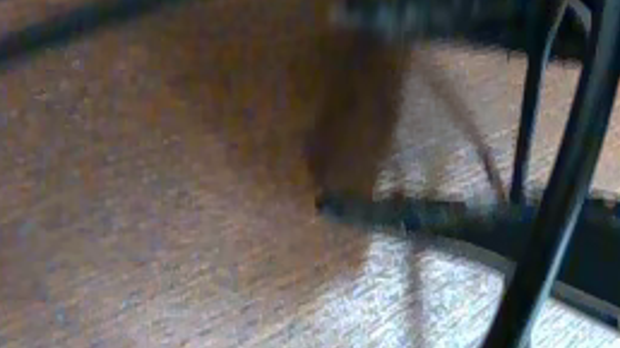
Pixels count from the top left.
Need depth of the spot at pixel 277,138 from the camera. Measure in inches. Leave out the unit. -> 6.0
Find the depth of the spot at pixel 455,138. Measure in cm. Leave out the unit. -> 18.6
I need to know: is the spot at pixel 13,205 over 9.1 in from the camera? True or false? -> False.
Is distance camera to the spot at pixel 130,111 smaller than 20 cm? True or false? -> True.
